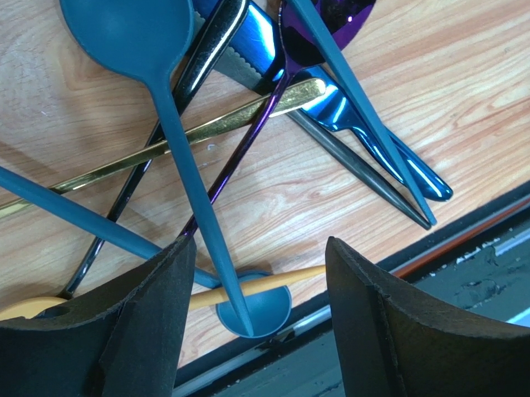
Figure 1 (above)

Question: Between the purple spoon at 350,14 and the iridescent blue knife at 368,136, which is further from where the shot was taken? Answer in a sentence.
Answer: The iridescent blue knife, it's more distant.

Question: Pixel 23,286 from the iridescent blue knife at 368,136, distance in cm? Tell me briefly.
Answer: ~17.9 centimetres

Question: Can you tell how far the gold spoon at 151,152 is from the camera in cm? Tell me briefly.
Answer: Roughly 14.5 centimetres.

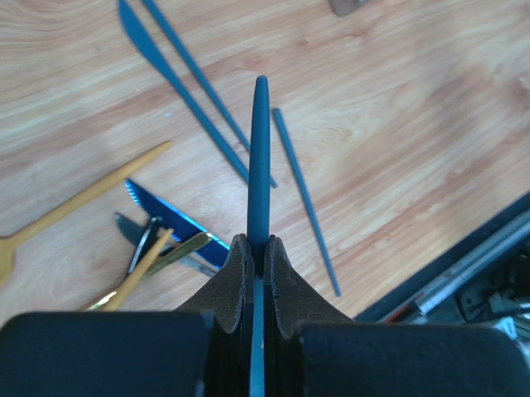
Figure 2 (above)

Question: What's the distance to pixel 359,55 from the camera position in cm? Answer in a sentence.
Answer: That's 33.6 centimetres.

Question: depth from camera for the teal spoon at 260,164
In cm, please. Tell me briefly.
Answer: Looks like 13.3 centimetres.

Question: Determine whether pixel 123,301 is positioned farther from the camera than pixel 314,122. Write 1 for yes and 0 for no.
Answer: 0

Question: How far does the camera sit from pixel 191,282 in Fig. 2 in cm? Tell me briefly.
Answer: 29.9 centimetres.

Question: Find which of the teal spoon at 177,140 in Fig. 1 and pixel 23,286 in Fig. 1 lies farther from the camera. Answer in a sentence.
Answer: Pixel 23,286 in Fig. 1 is the farther one.

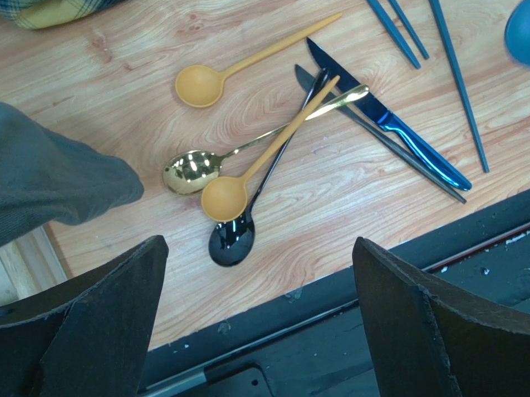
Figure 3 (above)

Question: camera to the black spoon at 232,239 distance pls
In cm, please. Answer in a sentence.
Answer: I'd say 32.3 centimetres.

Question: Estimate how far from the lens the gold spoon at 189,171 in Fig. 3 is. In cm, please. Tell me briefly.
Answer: 31.7 centimetres or so.

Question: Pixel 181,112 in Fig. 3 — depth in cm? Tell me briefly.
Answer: Approximately 34.4 centimetres.

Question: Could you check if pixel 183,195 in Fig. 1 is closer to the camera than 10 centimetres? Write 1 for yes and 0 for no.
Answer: 0

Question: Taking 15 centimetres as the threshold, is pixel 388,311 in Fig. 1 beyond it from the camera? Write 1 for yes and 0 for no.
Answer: 0

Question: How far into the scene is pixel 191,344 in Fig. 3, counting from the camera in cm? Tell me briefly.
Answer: 36.3 centimetres or so.

